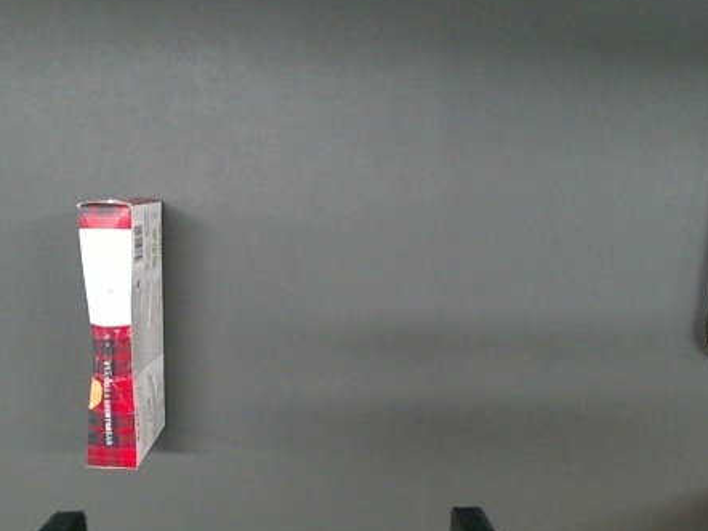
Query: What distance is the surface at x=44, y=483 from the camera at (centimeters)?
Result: approximately 53.4 centimeters
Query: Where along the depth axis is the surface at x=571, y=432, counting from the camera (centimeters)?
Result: approximately 56.9 centimeters
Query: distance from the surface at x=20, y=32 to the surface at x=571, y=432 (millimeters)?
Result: approximately 579 millimeters
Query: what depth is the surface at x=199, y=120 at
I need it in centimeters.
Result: approximately 51.1 centimeters
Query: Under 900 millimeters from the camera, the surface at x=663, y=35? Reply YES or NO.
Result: YES
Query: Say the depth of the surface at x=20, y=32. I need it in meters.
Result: approximately 0.492 meters
